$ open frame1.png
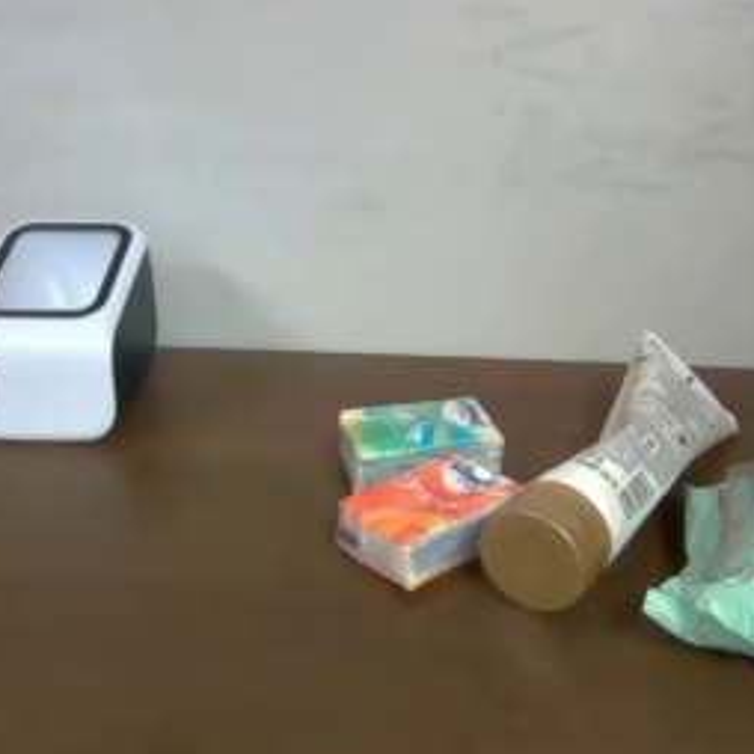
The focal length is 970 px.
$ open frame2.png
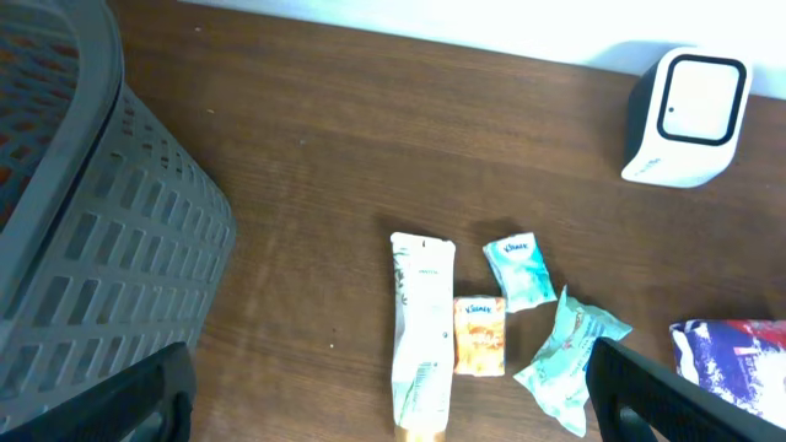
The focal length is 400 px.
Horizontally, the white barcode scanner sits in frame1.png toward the left.
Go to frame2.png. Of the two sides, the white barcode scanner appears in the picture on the right.
